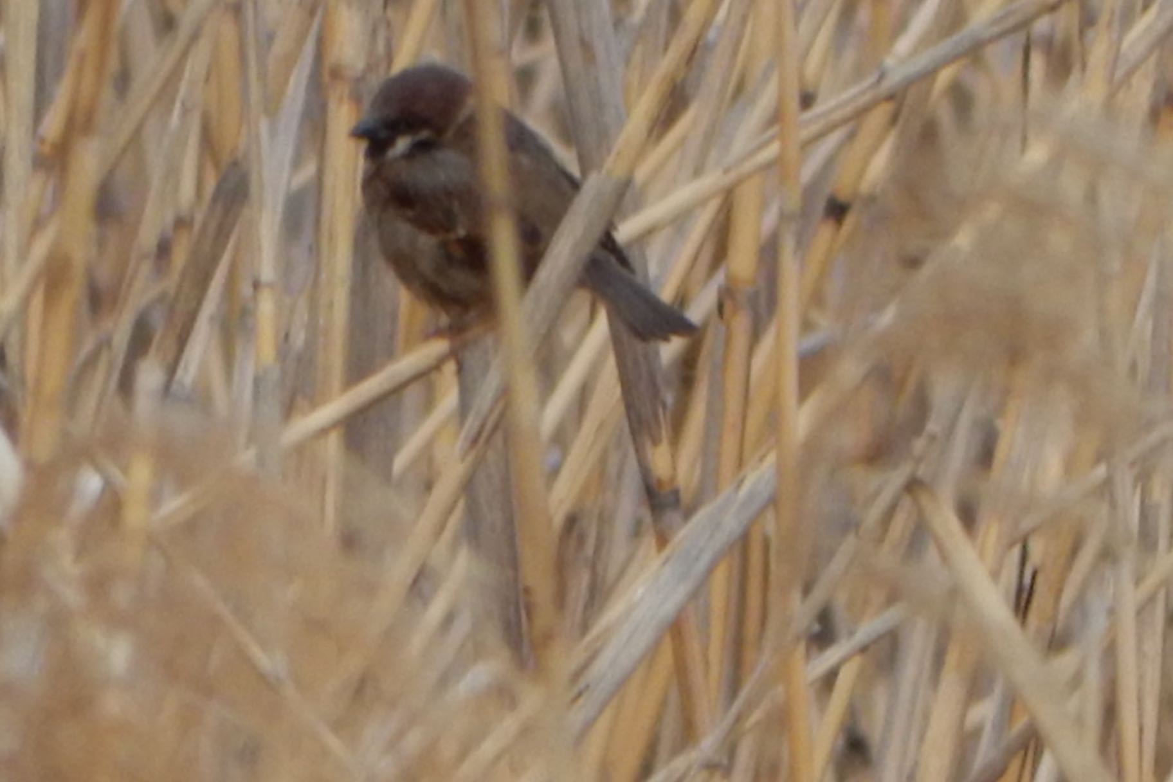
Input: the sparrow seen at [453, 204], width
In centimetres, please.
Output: 6.5
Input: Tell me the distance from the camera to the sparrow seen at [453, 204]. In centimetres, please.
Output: 104.6
